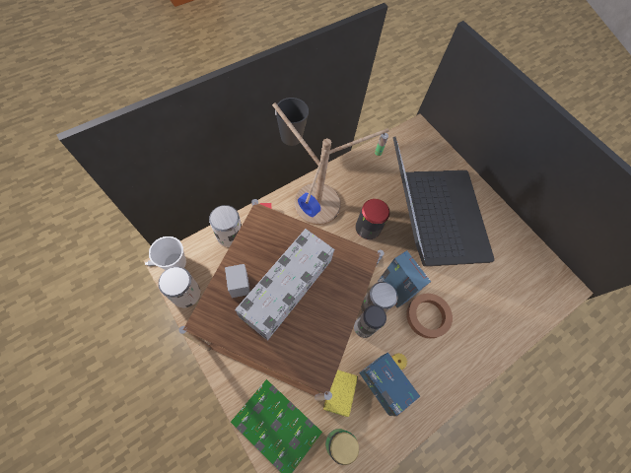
Report the point-to-point distance between the point at (168, 231) and the can at (178, 287).
[A] 0.395 metres
[B] 1.170 metres
[C] 2.016 metres
[D] 0.679 metres
Answer: D
Estimate the depth separation of the point at (168, 231) relative to the laptop at (445, 217).
[A] 0.783 metres
[B] 1.650 metres
[C] 0.372 metres
Answer: C
Estimate the distance between the camera and the can at (178, 287).
[A] 0.845 metres
[B] 0.485 metres
Answer: A
Depth comparison between the block at (237, 281) and the point at (75, 405): which is farther?
[A] the block at (237, 281)
[B] the point at (75, 405)
Answer: B
Say how much deeper the point at (437, 249) sits than the jar at (342, 446).
[A] 0.288 metres
[B] 1.886 metres
[C] 0.539 metres
[D] 1.008 metres
Answer: A
how far away is the point at (463, 454) from the camera in this shot
[A] 1.434 metres
[B] 0.869 metres
Answer: A
Can you tell how far the point at (340, 311) is from the camera?
[A] 0.329 metres
[B] 0.710 metres
[C] 0.483 metres
[D] 1.042 metres
Answer: B
